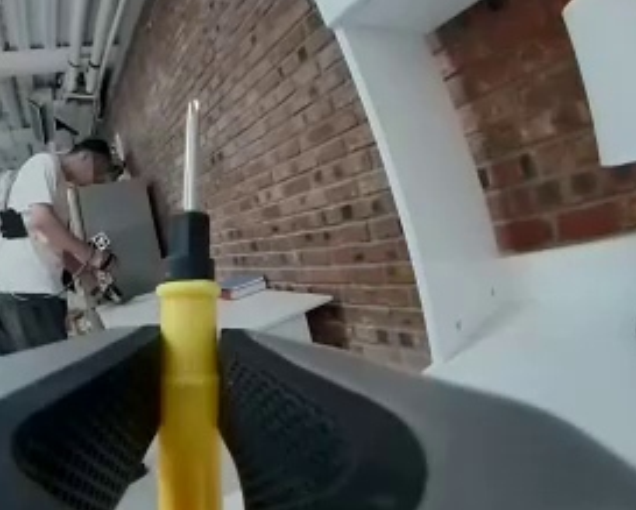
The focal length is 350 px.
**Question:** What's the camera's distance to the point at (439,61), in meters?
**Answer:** 0.674 m

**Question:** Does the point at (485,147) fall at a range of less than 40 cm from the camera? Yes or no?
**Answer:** no

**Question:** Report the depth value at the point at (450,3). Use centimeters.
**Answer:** 50.4 cm

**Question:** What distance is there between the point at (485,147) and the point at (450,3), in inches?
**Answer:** 11.1 in

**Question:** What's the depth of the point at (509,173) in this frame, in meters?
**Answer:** 0.670 m

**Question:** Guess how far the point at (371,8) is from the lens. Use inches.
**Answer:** 17.5 in

